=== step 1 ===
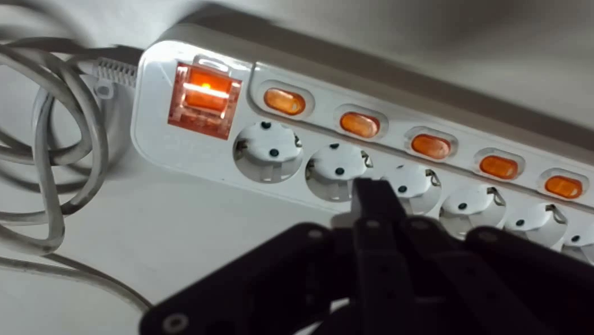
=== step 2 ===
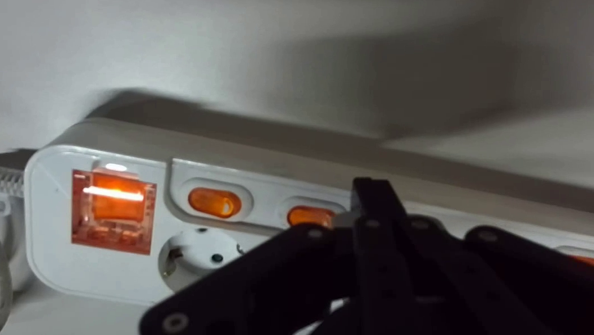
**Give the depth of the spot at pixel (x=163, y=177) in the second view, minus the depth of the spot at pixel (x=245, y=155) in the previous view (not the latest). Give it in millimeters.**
-76 millimetres

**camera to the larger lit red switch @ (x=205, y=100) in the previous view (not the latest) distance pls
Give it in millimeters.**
approx. 214 millimetres

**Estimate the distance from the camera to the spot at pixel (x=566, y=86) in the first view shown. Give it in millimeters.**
approx. 245 millimetres

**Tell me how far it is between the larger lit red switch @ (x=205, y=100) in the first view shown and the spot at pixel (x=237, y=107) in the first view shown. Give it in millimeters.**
approx. 17 millimetres

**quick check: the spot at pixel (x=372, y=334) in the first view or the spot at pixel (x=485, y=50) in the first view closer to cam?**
the spot at pixel (x=372, y=334) in the first view

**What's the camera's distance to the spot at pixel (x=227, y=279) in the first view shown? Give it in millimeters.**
approx. 100 millimetres

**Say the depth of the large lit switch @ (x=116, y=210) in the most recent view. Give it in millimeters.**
approx. 172 millimetres

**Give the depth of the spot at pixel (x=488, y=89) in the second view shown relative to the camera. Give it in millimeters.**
approx. 193 millimetres

